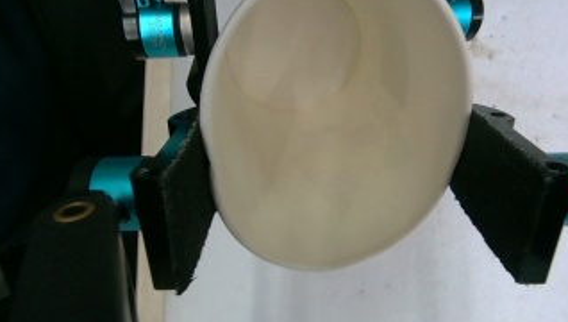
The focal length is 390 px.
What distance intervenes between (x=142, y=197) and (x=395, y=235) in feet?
0.21

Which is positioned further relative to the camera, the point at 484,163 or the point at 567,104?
the point at 567,104

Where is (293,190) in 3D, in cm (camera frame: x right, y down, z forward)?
(0.3, 0.8, 10.7)

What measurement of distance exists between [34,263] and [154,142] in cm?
14.9

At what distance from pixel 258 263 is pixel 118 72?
0.716 feet

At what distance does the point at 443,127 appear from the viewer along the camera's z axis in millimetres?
97

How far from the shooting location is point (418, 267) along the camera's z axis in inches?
7.80

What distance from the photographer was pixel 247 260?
0.640 ft

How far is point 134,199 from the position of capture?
0.231ft

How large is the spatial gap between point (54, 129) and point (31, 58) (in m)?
0.05

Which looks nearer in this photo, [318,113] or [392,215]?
[392,215]

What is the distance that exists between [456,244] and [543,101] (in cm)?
10.2

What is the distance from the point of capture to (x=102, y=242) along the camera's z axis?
6.1 centimetres

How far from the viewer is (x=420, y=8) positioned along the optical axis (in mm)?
90

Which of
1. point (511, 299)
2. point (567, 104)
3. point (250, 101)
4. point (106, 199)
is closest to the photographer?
point (106, 199)

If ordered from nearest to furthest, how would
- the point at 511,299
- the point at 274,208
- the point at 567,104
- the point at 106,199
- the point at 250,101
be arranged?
1. the point at 106,199
2. the point at 274,208
3. the point at 250,101
4. the point at 511,299
5. the point at 567,104

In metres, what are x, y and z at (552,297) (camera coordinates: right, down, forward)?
(0.143, 0.073, 0.199)

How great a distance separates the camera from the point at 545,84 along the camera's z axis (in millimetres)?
220

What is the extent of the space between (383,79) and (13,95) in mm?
253

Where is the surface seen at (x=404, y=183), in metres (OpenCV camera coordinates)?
(0.033, 0.006, 0.105)

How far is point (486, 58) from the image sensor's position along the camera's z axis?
0.22 metres

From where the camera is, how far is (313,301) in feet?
0.63

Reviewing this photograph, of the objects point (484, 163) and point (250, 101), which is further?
point (250, 101)
